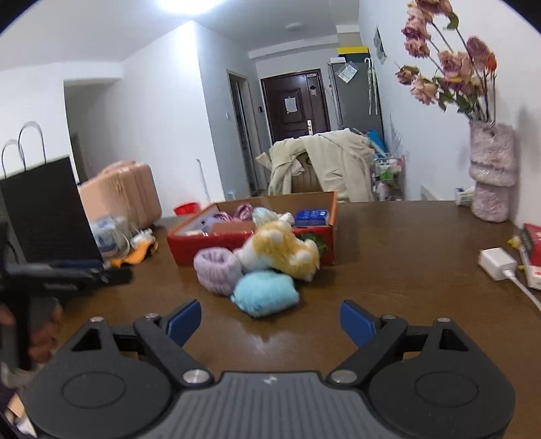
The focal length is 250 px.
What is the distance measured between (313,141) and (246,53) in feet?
12.823

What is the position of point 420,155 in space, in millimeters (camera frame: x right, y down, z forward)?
(907, -544, 1280)

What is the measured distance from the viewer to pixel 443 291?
29.0 cm

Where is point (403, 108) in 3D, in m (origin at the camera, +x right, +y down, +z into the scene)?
(0.954, -0.985, 1.455)

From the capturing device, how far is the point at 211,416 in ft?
0.136

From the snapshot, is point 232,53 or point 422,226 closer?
point 422,226

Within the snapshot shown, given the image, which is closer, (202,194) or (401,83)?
(401,83)

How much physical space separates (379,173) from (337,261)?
1667 mm

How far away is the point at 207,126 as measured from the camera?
267.4 cm

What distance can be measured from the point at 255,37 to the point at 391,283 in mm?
4365

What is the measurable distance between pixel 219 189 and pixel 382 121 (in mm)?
2156

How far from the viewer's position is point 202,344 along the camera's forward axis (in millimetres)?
292

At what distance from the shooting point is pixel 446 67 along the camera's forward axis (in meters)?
0.319

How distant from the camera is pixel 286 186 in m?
1.214

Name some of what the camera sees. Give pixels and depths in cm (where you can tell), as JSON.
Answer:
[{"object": "light blue plush", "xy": [265, 292], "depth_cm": 32.2}, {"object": "white charger", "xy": [497, 263]}, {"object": "purple fluffy headband", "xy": [218, 267], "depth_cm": 37.0}, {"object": "black paper bag", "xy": [44, 213]}, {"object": "red cardboard box", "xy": [225, 241], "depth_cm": 44.3}]

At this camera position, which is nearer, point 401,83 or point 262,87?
point 401,83

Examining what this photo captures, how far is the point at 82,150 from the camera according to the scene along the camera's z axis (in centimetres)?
334.8

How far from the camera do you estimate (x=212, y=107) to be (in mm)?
2712
